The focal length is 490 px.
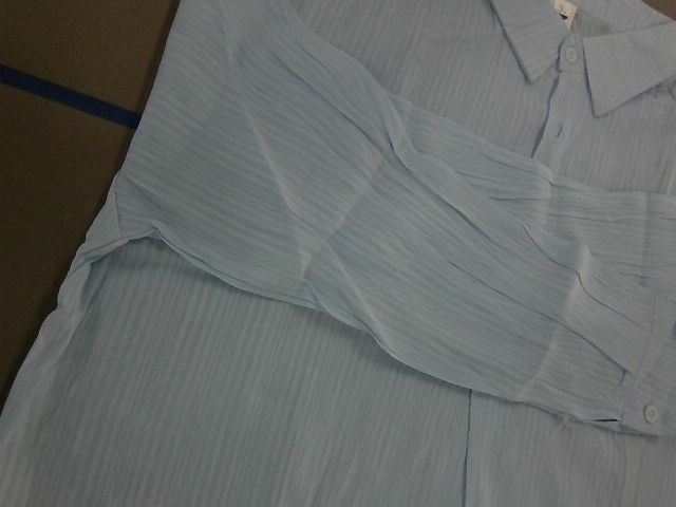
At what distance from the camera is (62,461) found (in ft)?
0.841

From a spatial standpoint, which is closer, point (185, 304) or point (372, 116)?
point (185, 304)

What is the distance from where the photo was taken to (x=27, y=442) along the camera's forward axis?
252 millimetres

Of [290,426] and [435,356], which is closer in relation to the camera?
[290,426]

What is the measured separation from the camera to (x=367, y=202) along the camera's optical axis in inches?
12.70

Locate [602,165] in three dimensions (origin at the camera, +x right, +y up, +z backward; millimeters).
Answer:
(209, 72, -388)

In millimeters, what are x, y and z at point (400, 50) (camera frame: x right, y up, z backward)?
(44, 144, -343)

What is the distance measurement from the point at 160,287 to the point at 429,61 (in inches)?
9.39

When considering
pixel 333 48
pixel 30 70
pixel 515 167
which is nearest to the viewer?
pixel 30 70

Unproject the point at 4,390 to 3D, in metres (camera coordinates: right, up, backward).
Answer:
(-0.174, -0.070, -0.255)

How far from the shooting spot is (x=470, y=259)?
1.116 feet

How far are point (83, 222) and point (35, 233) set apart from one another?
0.081 ft

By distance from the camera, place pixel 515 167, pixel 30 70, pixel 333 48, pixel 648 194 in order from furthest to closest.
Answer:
pixel 648 194 → pixel 515 167 → pixel 333 48 → pixel 30 70

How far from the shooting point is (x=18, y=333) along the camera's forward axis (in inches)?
10.16

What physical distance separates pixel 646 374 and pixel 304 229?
11.23 inches

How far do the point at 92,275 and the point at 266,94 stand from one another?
0.150 m

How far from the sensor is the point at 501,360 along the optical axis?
1.111 ft

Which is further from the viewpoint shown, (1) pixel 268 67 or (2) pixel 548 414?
(2) pixel 548 414

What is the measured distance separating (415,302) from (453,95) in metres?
0.152

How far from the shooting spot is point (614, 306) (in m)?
0.370

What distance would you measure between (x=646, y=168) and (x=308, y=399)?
330 millimetres

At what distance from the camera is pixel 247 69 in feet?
1.013

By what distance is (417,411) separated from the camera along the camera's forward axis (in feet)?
1.049
